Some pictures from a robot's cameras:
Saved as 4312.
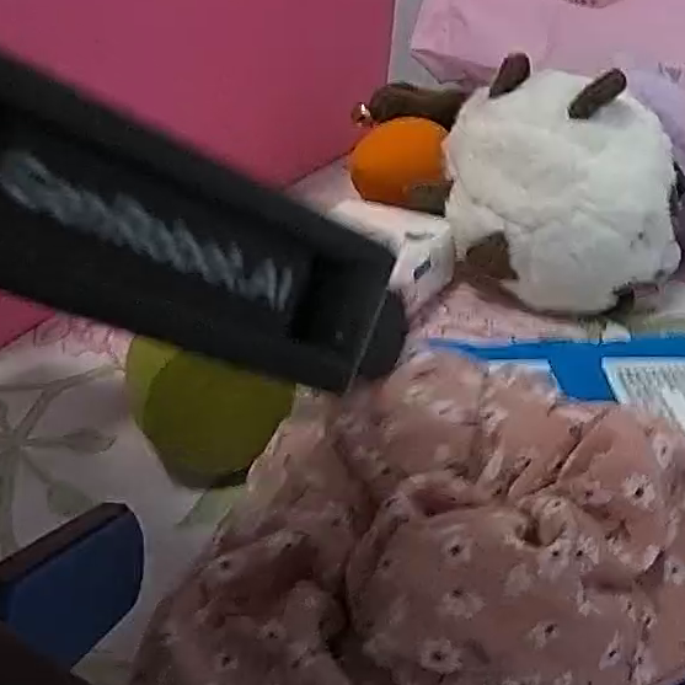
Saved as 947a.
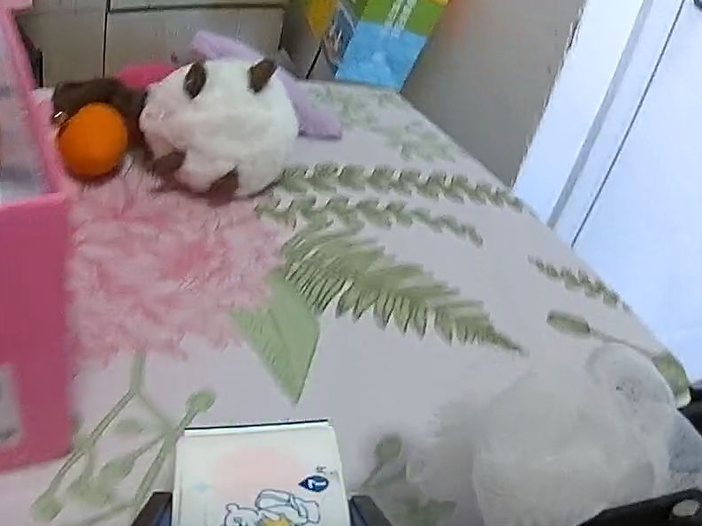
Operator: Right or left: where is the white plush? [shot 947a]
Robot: left
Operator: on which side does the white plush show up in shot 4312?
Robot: right
